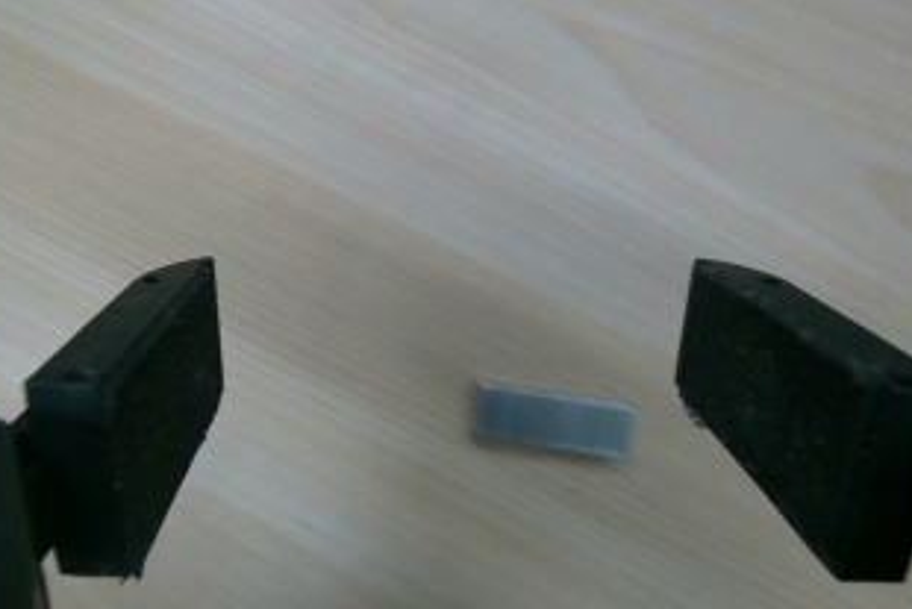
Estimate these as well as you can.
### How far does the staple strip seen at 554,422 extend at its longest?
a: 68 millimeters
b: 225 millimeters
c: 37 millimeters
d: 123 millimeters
c: 37 millimeters

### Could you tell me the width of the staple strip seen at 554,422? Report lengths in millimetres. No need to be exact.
13 millimeters

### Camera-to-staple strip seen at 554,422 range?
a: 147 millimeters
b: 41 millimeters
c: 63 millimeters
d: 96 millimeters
a: 147 millimeters

